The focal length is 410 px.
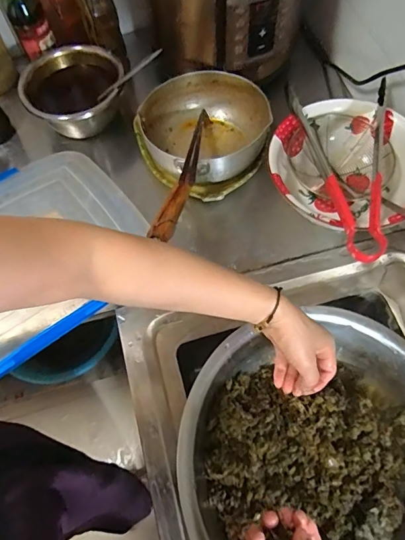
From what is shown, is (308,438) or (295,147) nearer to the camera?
(308,438)

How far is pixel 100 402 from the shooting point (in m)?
1.28

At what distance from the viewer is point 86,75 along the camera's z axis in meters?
0.73

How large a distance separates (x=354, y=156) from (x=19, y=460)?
61.9 cm

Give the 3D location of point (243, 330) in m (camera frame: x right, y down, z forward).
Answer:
(0.050, 0.074, 0.505)

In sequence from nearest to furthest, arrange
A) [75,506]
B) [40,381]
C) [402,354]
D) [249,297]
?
1. [249,297]
2. [402,354]
3. [75,506]
4. [40,381]

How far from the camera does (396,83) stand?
24.41 inches

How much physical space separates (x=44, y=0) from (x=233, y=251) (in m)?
0.55

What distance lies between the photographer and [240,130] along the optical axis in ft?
2.33

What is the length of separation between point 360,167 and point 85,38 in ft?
1.74

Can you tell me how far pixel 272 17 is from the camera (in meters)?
0.60

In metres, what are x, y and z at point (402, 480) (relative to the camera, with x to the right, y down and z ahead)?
(0.251, 0.265, 0.518)

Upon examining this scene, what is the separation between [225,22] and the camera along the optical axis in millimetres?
620

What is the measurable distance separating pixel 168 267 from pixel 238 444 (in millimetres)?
258

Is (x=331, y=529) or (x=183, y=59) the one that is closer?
(x=331, y=529)

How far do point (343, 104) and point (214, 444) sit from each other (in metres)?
0.52

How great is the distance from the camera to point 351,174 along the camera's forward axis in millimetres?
653

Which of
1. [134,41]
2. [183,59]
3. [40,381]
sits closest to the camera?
[183,59]

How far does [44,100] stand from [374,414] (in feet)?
2.41

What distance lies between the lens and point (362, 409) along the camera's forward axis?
0.54 m

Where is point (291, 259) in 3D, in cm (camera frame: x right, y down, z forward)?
(13.2, -1.6, 61.3)

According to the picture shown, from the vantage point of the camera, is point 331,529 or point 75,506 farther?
point 75,506

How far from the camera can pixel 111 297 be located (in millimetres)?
371
